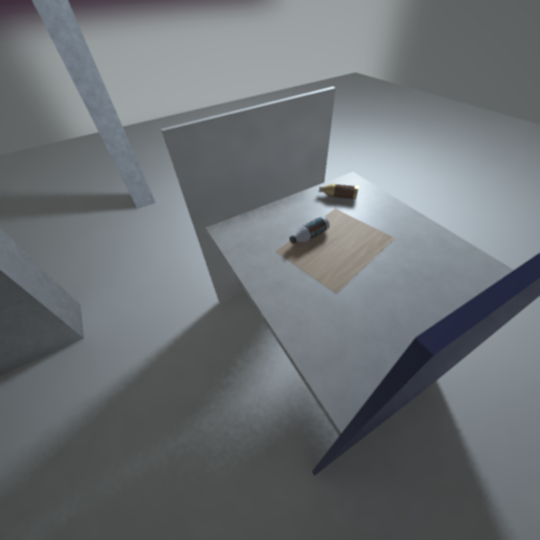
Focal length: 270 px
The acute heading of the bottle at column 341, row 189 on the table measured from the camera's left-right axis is 15°.
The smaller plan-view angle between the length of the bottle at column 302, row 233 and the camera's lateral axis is 35°.
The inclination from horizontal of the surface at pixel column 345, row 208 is 1°.
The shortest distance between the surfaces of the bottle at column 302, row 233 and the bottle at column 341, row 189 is 20.0 cm.
